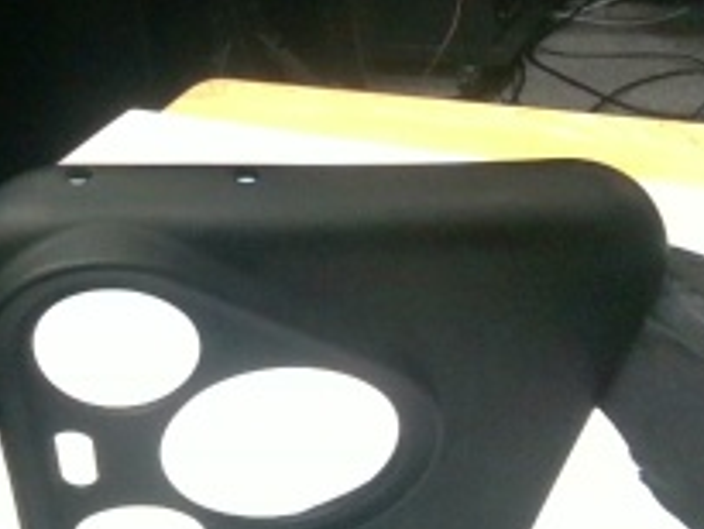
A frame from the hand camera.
camera range to point column 455, row 472:
93 mm.
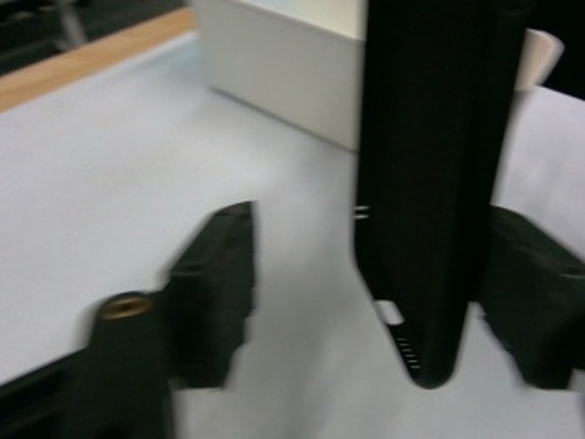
camera range to the case at column 425, row 183:
95 mm.
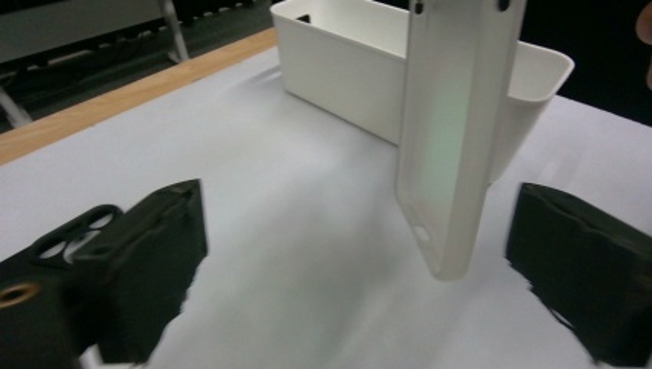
camera range to the tray at column 346, row 69:
319 mm.
